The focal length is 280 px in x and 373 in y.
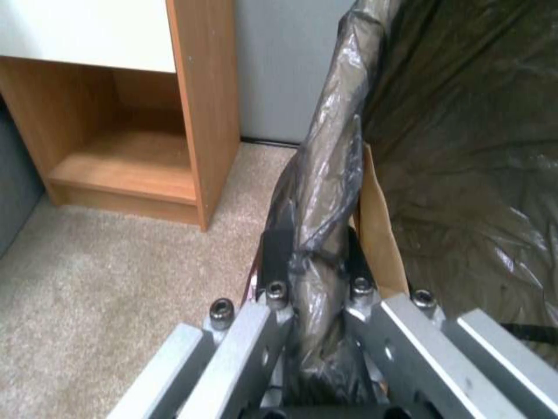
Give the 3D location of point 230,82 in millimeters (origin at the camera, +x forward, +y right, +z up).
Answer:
(711, -120, 242)

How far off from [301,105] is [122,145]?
478 millimetres

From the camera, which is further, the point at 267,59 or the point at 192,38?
the point at 267,59

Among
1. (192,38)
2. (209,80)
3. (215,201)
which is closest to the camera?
(192,38)

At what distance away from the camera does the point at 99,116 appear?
784 mm

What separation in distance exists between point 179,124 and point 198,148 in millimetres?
291

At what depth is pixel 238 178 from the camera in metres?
0.78

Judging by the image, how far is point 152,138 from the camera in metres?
0.76

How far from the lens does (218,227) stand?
66.7cm

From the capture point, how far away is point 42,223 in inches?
25.04

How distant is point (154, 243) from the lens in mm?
627

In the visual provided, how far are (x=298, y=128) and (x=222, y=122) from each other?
24.0 cm

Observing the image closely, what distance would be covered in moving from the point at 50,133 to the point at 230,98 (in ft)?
1.35

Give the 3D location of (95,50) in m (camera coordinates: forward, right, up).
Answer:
(0.442, -0.286, 0.189)

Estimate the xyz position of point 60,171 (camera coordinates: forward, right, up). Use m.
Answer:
(0.657, -0.503, 0.071)

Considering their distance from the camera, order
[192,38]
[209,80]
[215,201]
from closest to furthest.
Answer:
[192,38] < [209,80] < [215,201]

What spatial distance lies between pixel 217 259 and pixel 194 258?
0.05m

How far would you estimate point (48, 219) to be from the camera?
644 millimetres

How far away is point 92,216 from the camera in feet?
2.17

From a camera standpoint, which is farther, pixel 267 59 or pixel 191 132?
pixel 267 59

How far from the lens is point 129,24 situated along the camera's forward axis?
0.41 m

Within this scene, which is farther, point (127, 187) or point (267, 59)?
point (267, 59)

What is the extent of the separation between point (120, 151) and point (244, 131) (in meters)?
0.34
